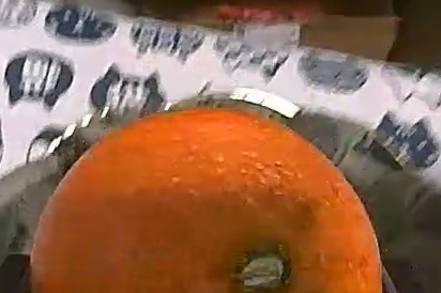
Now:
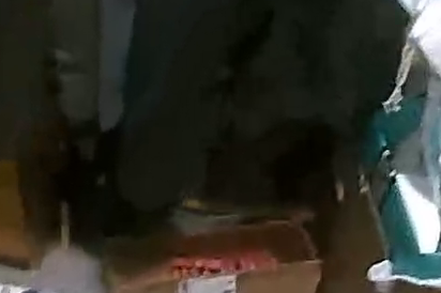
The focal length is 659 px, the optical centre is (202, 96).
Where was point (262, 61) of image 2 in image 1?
out of view
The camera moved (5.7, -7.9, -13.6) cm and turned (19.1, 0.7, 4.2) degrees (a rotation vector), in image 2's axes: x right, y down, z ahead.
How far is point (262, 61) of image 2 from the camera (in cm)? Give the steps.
Same point in image 1: out of view, so can't triangulate
Depth ≈ 74.5 cm
